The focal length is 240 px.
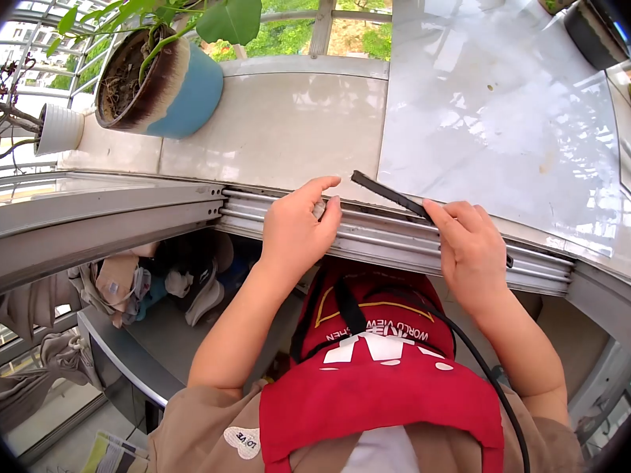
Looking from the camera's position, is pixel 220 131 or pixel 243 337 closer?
pixel 243 337

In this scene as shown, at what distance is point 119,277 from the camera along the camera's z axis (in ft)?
1.12

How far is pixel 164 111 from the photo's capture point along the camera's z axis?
0.25 m

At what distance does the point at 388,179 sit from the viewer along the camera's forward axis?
32.0cm

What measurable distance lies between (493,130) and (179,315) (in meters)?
0.85

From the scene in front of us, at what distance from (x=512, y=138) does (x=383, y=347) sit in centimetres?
36.0

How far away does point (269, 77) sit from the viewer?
323 millimetres

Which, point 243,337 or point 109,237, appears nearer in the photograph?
point 243,337

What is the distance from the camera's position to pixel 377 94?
11.79 inches

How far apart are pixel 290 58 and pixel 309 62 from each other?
0.119 ft

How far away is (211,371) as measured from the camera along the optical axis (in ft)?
0.81

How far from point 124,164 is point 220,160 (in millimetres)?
292

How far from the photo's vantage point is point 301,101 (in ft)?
1.06

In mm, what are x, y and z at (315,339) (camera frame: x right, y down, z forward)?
(0, 170, 376)

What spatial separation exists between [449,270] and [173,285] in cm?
56.7

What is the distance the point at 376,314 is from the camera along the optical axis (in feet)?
1.16

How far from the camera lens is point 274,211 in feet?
0.83

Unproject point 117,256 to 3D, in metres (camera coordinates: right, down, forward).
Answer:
(-0.371, 0.040, 0.343)

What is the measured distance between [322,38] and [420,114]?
19.7 cm

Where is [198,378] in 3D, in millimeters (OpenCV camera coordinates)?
(-149, 184, 246)
